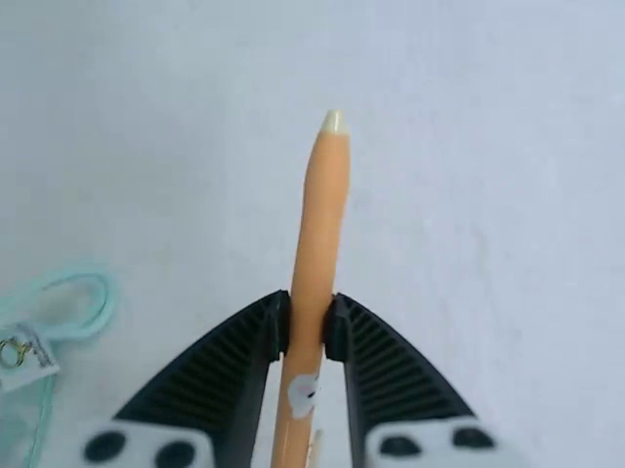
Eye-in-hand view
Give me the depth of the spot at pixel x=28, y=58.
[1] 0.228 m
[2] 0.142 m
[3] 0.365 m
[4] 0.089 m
[1]
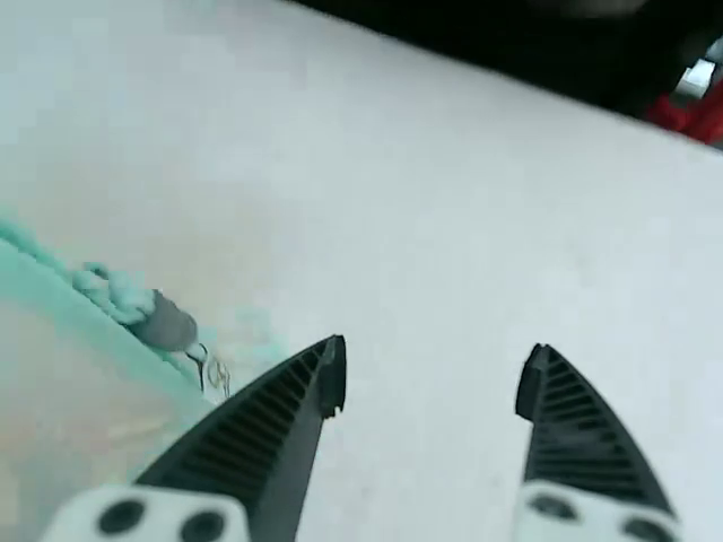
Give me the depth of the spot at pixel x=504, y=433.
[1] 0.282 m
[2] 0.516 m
[1]
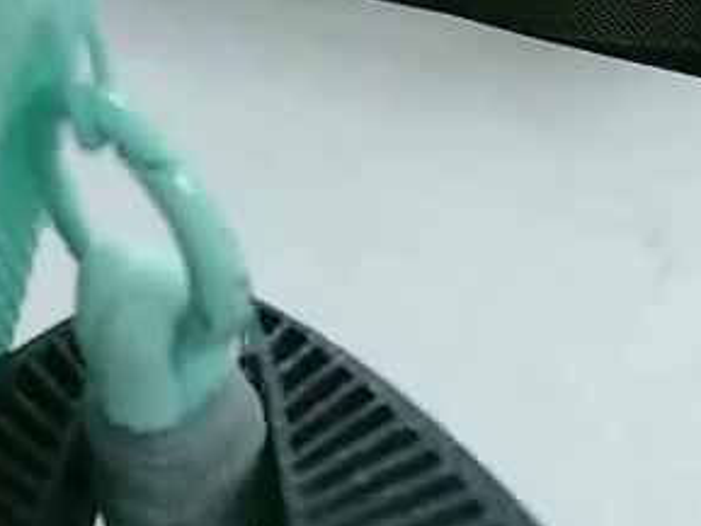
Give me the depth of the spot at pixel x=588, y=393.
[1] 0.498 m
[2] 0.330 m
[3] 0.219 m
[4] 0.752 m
[2]
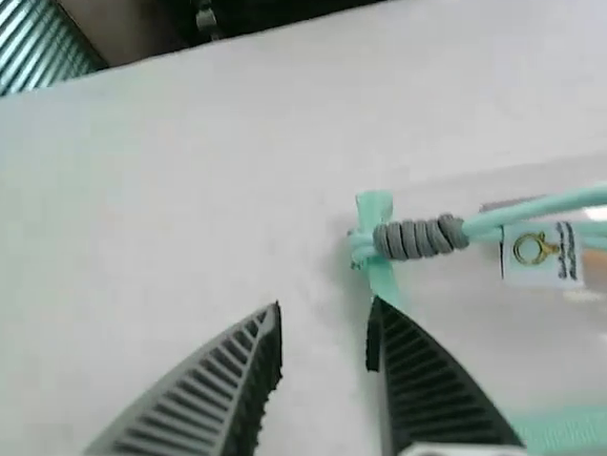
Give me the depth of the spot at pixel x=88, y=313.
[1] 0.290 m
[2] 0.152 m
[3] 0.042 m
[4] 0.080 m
[1]
